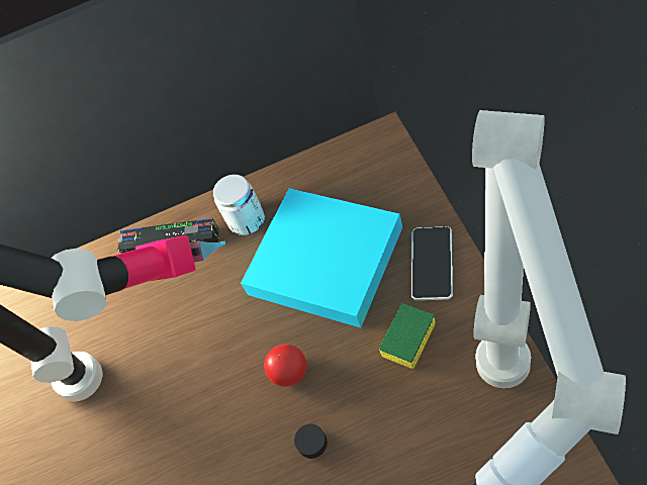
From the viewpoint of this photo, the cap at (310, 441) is 4.3 ft away.
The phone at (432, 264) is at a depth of 4.7 ft.
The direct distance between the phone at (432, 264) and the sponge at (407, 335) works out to 0.5 ft.
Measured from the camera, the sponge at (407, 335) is 4.4 ft away.
